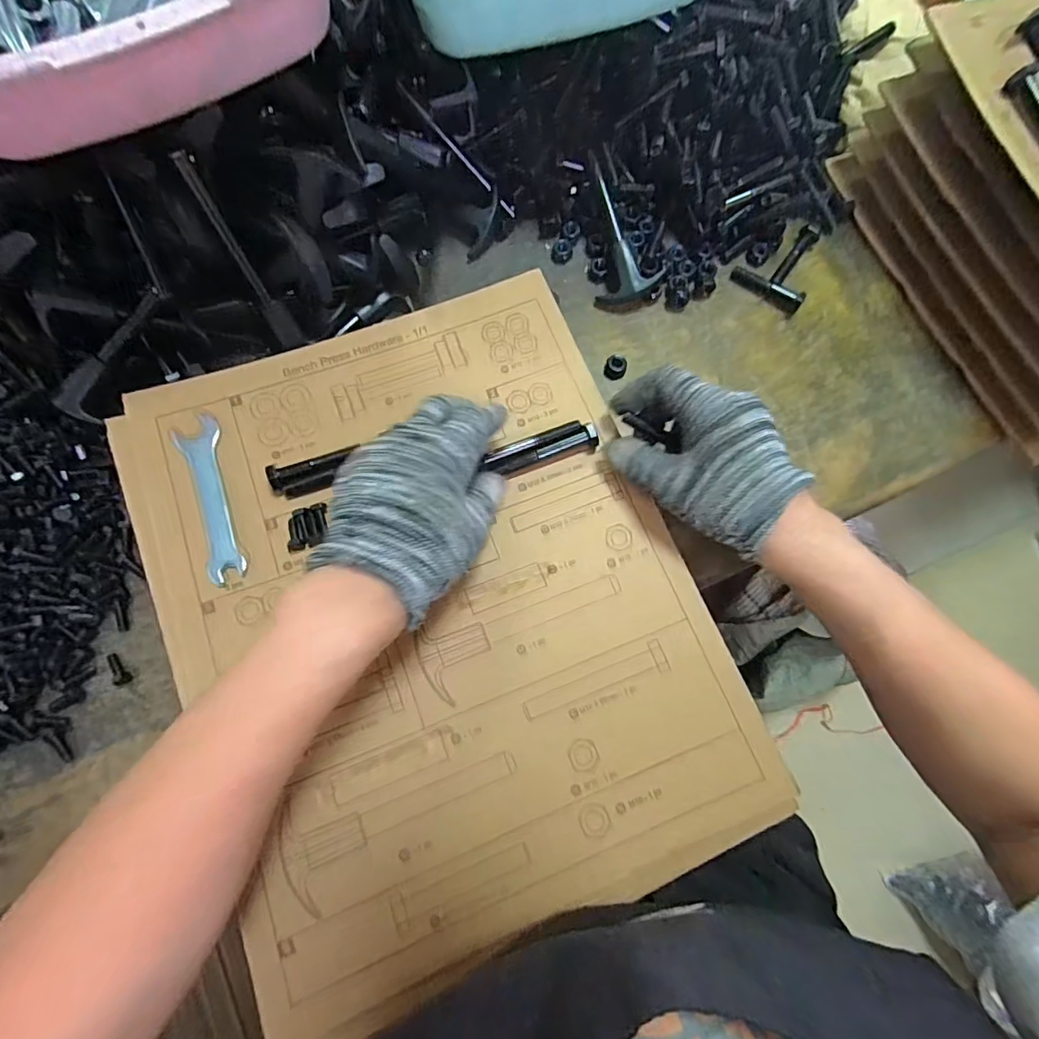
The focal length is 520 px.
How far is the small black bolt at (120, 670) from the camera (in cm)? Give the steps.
Edges: (115, 652), (123, 686)
True size across the view ≈ 2.2 cm
Size in the image = √((123 − 115)² + (686 − 652)²) = 35 px
Distance from the camera = focal length × true size / size in the image = 520 × 2.2 / 35 = 32.7 cm
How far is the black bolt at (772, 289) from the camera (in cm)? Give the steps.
Edges: (730, 272), (800, 307)
True size across the view ≈ 6.2 cm
Size in the image = √((800 − 730)² + (307 − 272)²) = 78 px
Distance from the camera = focal length × true size / size in the image = 520 × 6.2 / 78 = 41.3 cm
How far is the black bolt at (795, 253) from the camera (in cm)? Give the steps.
Edges: (813, 226), (777, 285)
True size across the view ≈ 5.5 cm
Size in the image = √((813 − 777)² + (285 − 226)²) = 69 px
Distance from the camera = focal length × true size / size in the image = 520 × 5.5 / 69 = 41.4 cm
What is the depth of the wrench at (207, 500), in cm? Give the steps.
Edges: (199, 415), (242, 577)
True size across the view ≈ 10.6 cm
Size in the image = √((242 − 199)² + (577 − 415)²) = 168 px
Distance from the camera = focal length × true size / size in the image = 520 × 10.6 / 168 = 32.8 cm
